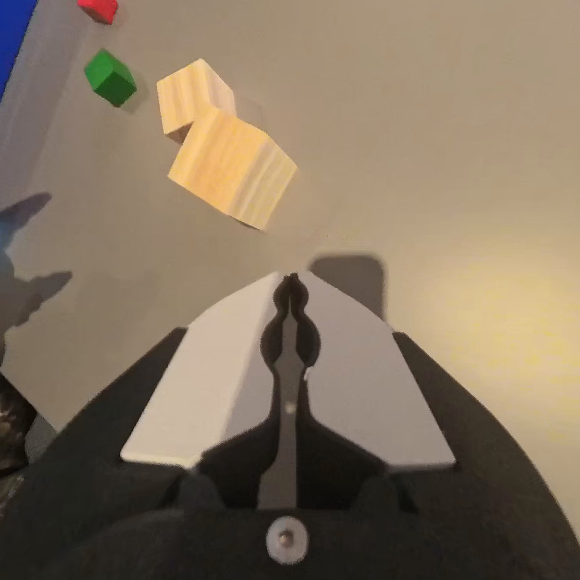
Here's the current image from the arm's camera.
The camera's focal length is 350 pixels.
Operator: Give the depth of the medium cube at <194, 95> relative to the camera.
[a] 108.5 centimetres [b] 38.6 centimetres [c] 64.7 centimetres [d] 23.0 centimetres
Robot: [d] 23.0 centimetres
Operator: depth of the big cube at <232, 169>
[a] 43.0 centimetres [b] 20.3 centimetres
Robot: [b] 20.3 centimetres
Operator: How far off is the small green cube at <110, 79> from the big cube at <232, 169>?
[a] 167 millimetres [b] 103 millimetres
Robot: [a] 167 millimetres
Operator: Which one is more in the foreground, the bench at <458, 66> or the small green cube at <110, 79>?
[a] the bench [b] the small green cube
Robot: [a] the bench
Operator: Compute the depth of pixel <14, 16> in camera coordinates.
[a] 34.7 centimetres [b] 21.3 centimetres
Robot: [a] 34.7 centimetres
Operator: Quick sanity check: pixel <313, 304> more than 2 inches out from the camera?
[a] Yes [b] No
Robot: [a] Yes
